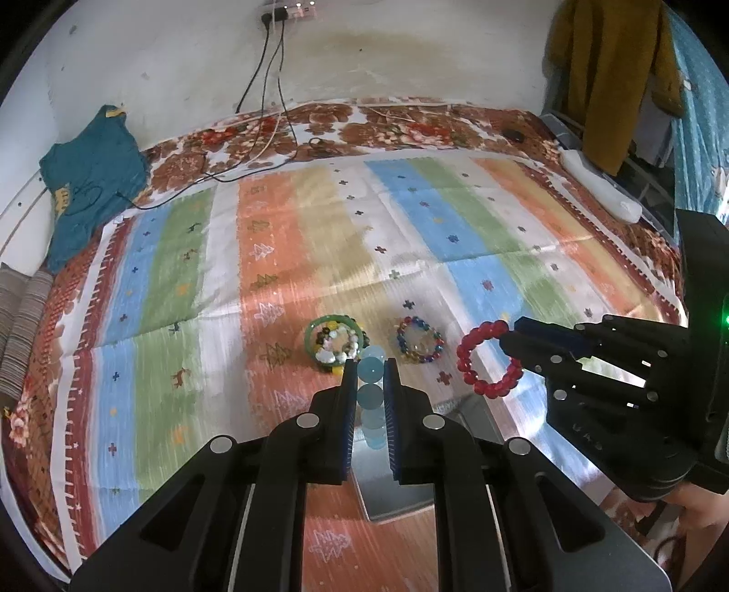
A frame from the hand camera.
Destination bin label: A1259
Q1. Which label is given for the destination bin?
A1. A1259

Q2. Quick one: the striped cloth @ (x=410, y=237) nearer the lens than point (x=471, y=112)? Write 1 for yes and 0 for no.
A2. 1

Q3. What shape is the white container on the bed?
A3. Roughly rectangular

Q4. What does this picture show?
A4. A black gripper reaches over a bed with a striped cover, where several beaded bracelets and an open white container can be seen.

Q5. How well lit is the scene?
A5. The scene is brightly and fairly evenly lit, with the bed clearly visible.

